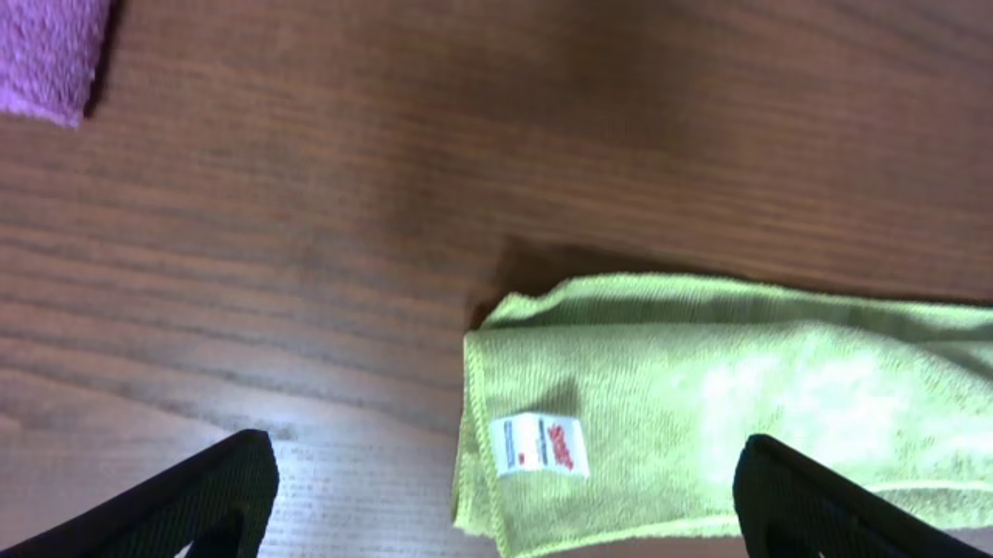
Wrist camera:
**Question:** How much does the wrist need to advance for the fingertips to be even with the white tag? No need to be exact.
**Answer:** 7 cm.

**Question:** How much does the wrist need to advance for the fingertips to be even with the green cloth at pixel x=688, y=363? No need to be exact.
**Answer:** 10 cm.

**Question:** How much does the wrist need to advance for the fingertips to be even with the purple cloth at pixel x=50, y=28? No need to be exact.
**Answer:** 10 cm.

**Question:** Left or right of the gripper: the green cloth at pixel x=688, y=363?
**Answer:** Right.

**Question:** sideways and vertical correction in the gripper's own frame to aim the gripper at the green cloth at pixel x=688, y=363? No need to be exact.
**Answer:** Right: 8 cm, down: 5 cm.

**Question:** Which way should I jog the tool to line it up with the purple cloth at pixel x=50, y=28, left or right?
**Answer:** Left.

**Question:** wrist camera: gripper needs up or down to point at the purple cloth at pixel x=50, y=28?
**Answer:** Up.

